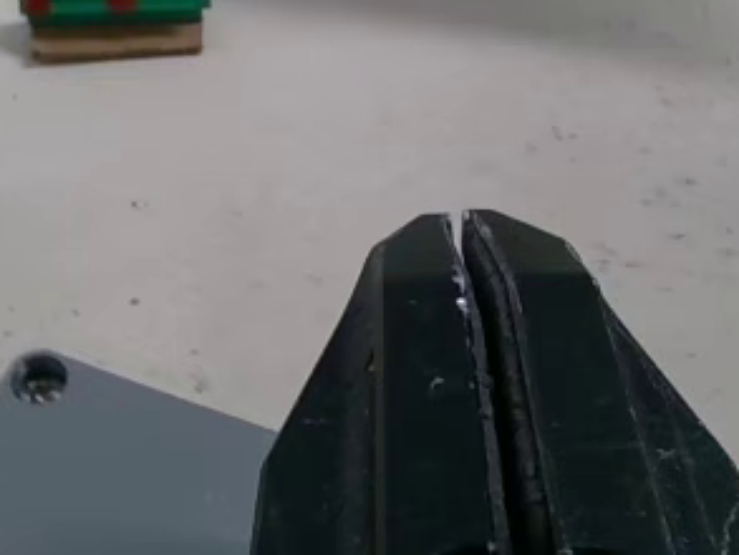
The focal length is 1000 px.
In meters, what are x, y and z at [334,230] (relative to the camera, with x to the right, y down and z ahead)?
(-0.008, -0.011, 0.232)

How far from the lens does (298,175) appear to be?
0.790ft

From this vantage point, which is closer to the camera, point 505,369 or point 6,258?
point 505,369

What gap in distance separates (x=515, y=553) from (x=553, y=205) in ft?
0.628

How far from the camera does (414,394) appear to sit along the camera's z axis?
2.67 inches

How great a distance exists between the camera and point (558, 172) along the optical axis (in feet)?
0.839

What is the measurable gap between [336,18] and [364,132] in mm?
47

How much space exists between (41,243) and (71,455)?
97mm

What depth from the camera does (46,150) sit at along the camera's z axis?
233 millimetres

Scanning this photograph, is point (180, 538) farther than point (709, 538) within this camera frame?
Yes

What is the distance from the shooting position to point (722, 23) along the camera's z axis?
1.024 ft

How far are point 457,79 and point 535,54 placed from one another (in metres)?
0.029

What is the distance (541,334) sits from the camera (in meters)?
0.072

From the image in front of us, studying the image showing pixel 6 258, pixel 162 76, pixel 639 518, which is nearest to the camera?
pixel 639 518

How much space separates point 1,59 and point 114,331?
0.302 feet

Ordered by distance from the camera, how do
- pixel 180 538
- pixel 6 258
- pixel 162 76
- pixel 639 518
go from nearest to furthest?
pixel 639 518 < pixel 180 538 < pixel 6 258 < pixel 162 76

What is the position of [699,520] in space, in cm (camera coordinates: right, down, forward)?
(2.0, 1.5, 6.3)

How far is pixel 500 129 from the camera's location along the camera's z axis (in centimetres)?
26.2

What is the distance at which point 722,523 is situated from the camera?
0.063 m

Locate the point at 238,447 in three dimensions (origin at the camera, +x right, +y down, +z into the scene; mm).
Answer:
(-17, 22, 134)

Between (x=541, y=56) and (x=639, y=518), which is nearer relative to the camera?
(x=639, y=518)

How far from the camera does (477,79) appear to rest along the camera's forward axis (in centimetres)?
27.4

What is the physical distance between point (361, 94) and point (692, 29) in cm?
11.7
